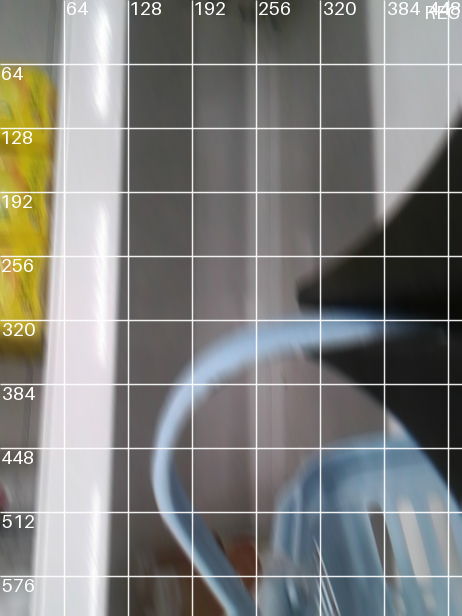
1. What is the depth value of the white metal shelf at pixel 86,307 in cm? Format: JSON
{"value_cm": 23.1}
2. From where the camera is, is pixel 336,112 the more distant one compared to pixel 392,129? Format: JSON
{"value": true}
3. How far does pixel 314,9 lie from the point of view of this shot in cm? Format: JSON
{"value_cm": 62.2}
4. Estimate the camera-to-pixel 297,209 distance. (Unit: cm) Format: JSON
{"value_cm": 62.1}
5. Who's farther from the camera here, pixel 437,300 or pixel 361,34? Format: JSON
{"value": "pixel 361,34"}
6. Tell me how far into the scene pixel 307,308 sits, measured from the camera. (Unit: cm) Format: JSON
{"value_cm": 10.9}
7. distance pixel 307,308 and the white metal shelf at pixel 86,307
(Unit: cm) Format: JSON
{"value_cm": 14.7}
